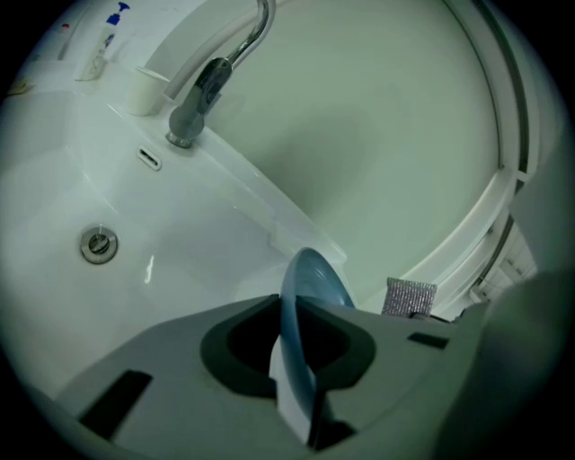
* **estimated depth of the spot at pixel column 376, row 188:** 444 millimetres
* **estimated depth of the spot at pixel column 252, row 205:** 257 millimetres
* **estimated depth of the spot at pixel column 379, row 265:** 690 millimetres
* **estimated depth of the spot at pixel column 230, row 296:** 215 millimetres
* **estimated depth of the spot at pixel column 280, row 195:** 295 millimetres
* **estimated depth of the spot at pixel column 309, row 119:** 321 millimetres
